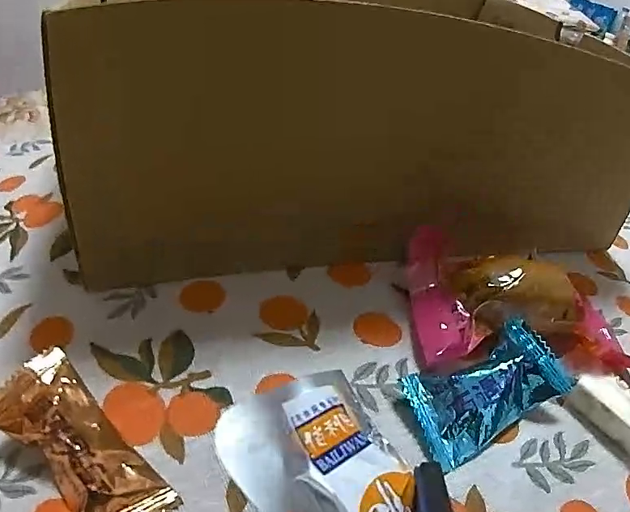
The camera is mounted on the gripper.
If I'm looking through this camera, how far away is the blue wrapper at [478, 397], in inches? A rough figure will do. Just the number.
6
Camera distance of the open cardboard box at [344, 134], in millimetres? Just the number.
188
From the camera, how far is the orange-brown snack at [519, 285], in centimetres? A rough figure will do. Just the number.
18
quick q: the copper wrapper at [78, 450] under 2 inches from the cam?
No.
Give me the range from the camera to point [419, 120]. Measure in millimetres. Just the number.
191
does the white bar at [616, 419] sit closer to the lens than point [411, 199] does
Yes.
